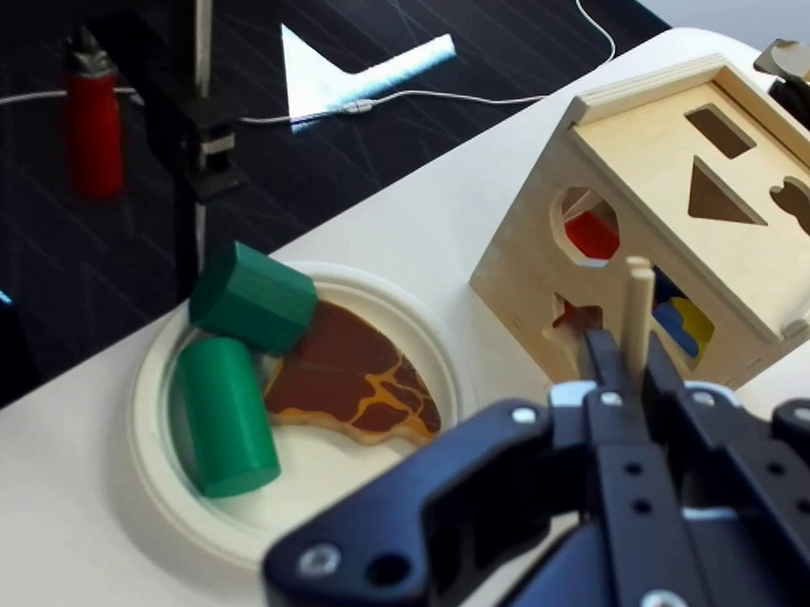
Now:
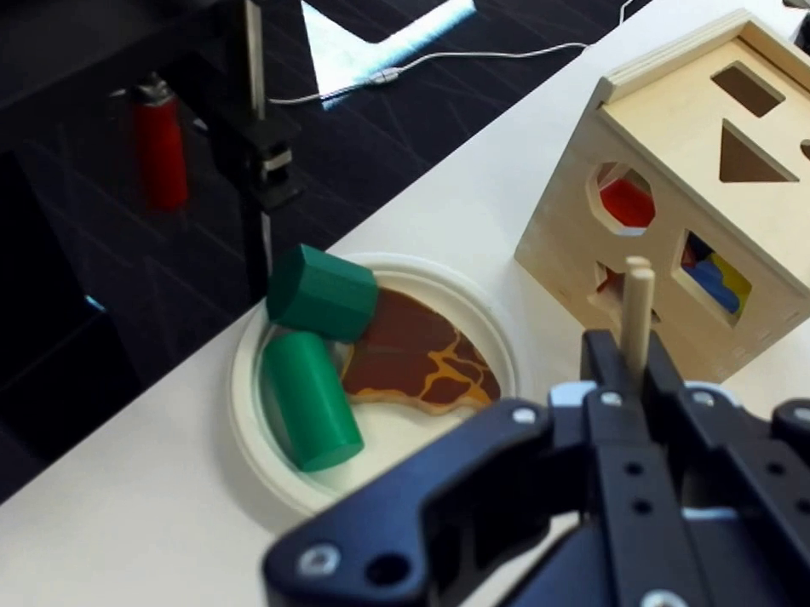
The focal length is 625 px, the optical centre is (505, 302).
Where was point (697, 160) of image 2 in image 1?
[667, 192]
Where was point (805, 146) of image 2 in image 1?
[774, 193]
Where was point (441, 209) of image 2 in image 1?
[397, 227]
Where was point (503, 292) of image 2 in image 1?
[454, 318]
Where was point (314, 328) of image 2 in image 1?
[240, 335]
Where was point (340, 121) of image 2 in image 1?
[307, 145]
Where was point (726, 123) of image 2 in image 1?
[698, 160]
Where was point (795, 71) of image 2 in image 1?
[767, 120]
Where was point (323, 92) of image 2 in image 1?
[293, 115]
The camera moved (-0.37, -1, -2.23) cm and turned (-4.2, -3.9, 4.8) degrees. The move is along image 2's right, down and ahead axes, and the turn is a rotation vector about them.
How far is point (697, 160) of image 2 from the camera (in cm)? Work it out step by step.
Same point in image 1: (667, 192)
Lens distortion: small
With the camera's turn undone = (667, 192) rotated by (4.2, 3.9, -4.8) degrees = (704, 126)
Disparity in y = 126 - 160 = -34 px
Pixels from centre = 126 - 302 = -176 px
Depth = (focal length × move down - pixels from centre × move ahead) / disparity = (625 × (-1) - (-176) × (-2.23)) / (-34) = (-625 - 392.48) / (-34) = -1017.48 / (-34) = 29.9 cm
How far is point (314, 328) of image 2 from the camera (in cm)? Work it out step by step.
Same point in image 1: (240, 335)
Lens distortion: small
With the camera's turn undone = (240, 335) rotated by (4.2, 3.9, -4.8) degrees = (291, 309)
Disparity in x = 291 - 314 = -23 px
Pixels from centre = 291 - 505 = -214 px
Depth = (focal length × move right - pixels from centre × move ahead) / disparity = (625 × (-0.37) - (-214) × (-2.23)) / (-23) = (-231.25 - 477.22) / (-23) = -708.47 / (-23) = 30.8 cm
